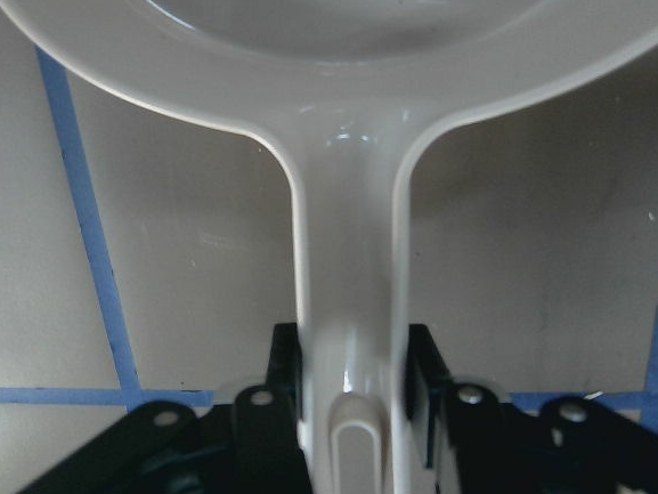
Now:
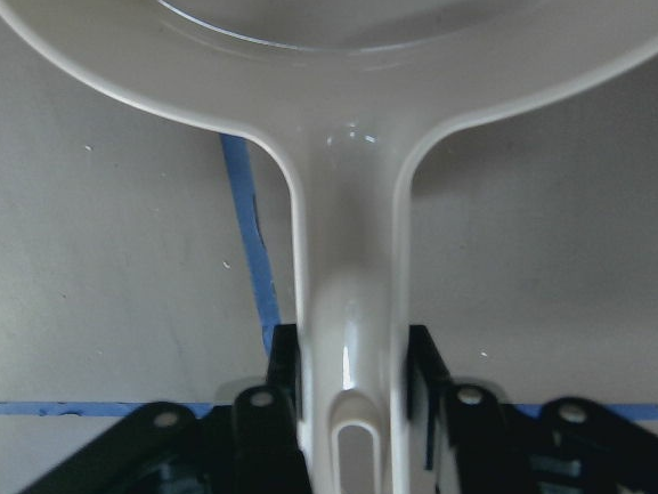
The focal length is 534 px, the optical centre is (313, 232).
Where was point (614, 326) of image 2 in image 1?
out of view
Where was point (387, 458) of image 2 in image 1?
moved
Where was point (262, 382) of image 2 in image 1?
on the gripper
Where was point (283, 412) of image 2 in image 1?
on the gripper
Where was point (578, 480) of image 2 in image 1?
on the gripper
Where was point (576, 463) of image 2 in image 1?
on the gripper
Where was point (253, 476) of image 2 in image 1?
on the gripper
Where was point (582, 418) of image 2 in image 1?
on the gripper
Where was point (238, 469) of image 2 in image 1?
on the gripper
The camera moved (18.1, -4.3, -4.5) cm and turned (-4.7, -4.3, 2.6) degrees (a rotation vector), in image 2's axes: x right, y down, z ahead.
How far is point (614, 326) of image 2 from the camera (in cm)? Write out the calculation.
Same point in image 1: out of view, so can't triangulate
Estimated depth ≈ 22.3 cm
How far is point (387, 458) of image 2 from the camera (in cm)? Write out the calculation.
Same point in image 1: it moved, so can't triangulate
Estimated depth ≈ 15.8 cm
